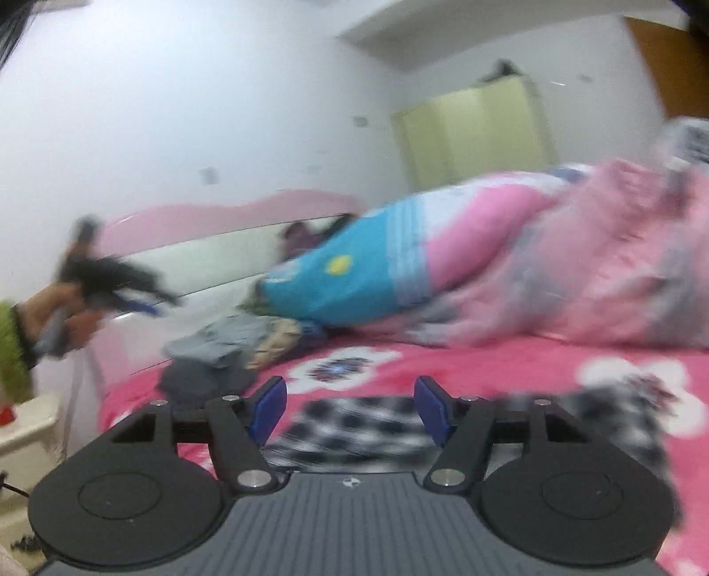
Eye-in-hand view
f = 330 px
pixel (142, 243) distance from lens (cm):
102
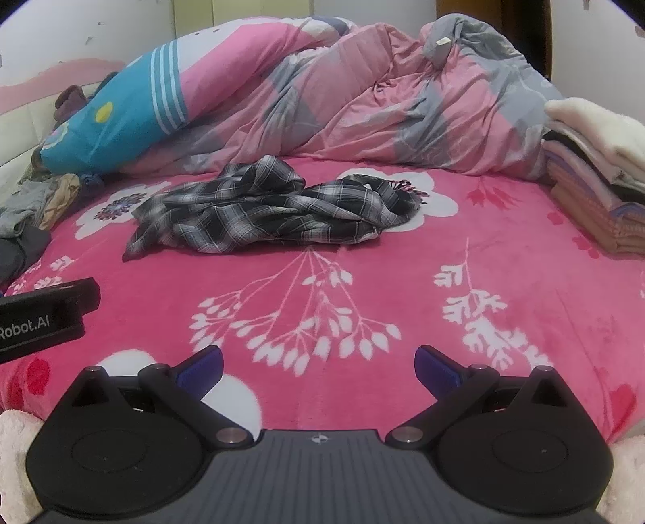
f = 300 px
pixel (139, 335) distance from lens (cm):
26
